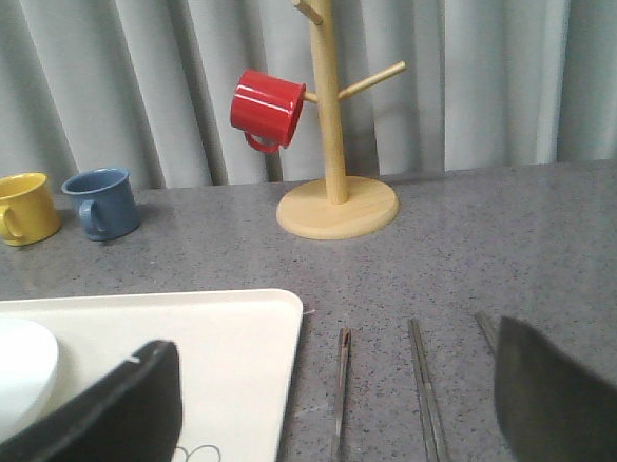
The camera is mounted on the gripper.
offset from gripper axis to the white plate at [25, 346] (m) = 0.263 to the left, then 0.176 down
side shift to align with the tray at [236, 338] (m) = 0.085 to the left
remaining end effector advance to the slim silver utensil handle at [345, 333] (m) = 0.274
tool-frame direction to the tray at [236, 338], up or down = down
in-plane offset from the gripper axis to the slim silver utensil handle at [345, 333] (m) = 0.007 to the right, then 0.159 down
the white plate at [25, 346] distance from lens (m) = 0.443
